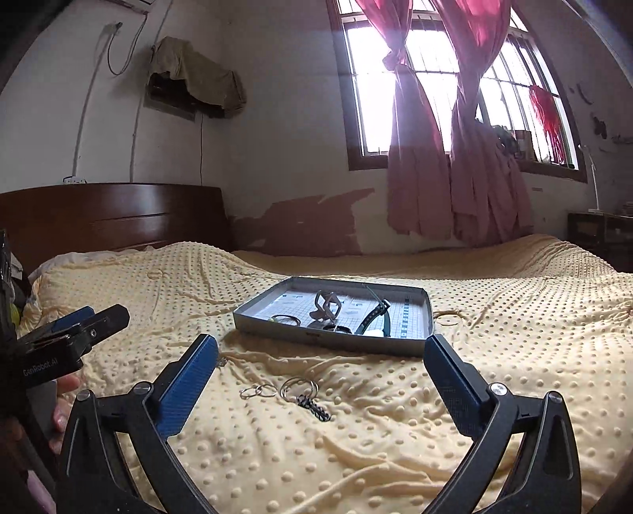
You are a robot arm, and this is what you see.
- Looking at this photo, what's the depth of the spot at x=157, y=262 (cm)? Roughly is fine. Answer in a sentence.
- In camera coordinates, the spot at x=157, y=262 has a depth of 66 cm.
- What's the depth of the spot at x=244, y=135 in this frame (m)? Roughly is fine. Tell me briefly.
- The spot at x=244, y=135 sits 1.41 m from the camera.
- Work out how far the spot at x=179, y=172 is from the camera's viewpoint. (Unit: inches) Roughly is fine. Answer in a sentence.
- Relative to the camera, the spot at x=179, y=172 sits at a depth of 45 in.
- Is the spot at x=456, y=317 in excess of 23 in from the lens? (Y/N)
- N
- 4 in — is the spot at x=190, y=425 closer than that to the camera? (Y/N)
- N
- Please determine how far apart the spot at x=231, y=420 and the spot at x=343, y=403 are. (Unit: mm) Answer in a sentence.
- The vector from the spot at x=231, y=420 to the spot at x=343, y=403 has a length of 128 mm.
